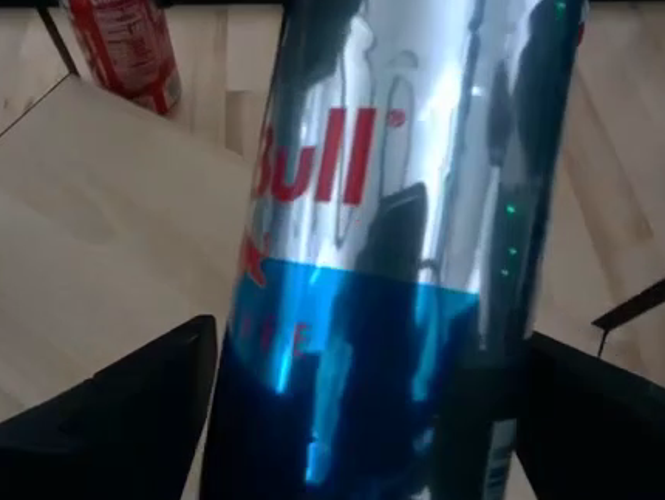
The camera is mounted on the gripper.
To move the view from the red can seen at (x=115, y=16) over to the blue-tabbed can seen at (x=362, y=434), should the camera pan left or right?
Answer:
right
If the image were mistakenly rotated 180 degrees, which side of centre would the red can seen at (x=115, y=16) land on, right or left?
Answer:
right
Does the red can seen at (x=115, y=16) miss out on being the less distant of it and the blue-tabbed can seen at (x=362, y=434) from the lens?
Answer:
yes
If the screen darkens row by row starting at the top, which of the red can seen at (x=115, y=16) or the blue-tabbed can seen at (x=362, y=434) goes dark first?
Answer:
the red can
